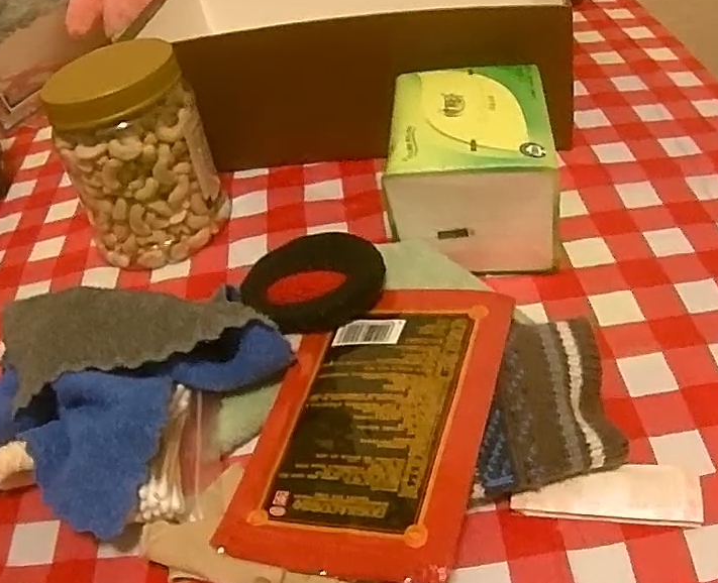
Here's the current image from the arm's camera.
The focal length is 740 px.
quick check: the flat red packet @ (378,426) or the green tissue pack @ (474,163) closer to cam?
flat red packet
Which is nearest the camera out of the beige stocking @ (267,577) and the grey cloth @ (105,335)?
beige stocking
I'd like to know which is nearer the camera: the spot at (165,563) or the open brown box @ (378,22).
spot at (165,563)
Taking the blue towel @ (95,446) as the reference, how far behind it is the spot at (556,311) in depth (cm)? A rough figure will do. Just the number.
10
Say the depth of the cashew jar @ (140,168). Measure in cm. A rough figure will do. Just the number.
48
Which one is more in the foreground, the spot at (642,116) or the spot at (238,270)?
spot at (238,270)
